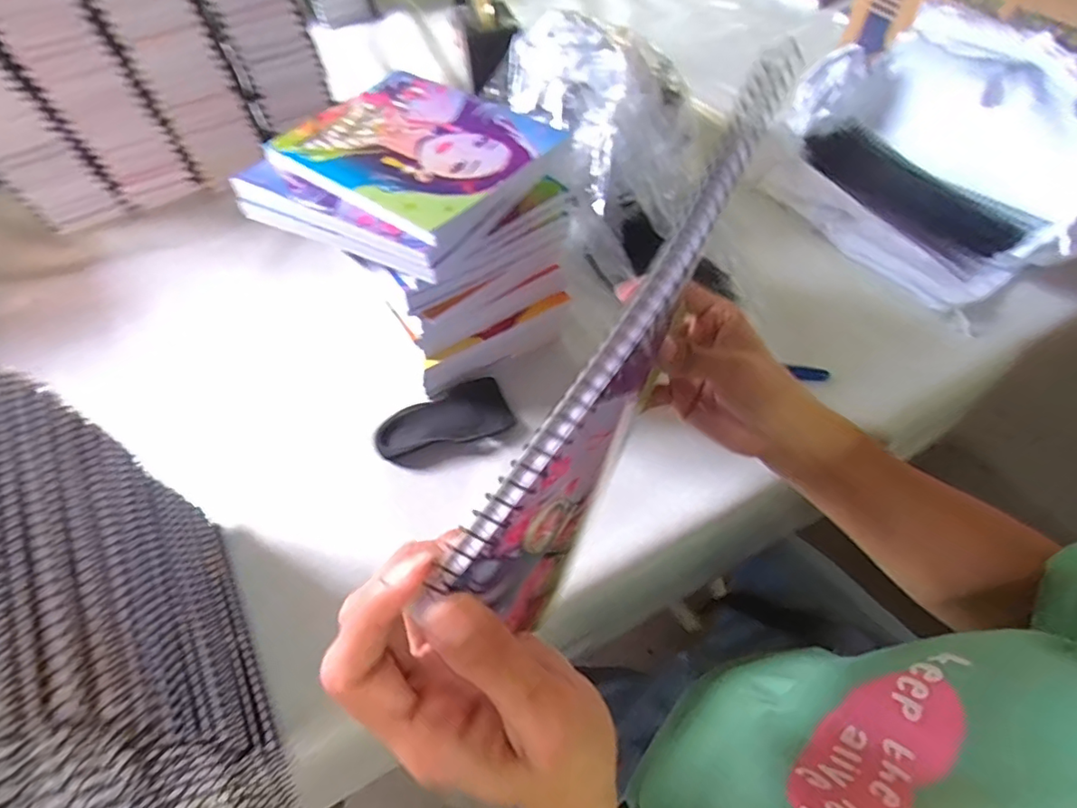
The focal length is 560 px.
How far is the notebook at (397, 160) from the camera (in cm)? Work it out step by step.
Endpoints: (265, 156), (566, 137)
True size ≈ 23.2 cm
Size in the image = √((566 - 265)² + (156 - 137)²) = 302 px
Distance from the camera = focal length · true size / size in the image = 560 · 23.2 / 302 = 43.0 cm
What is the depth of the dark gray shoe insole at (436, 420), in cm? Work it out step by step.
Endpoints: (373, 442), (506, 401)
True size ≈ 12.5 cm
Size in the image = √((506 - 373)² + (442 - 401)²) = 139 px
Distance from the camera = focal length · true size / size in the image = 560 · 12.5 / 139 = 50.4 cm
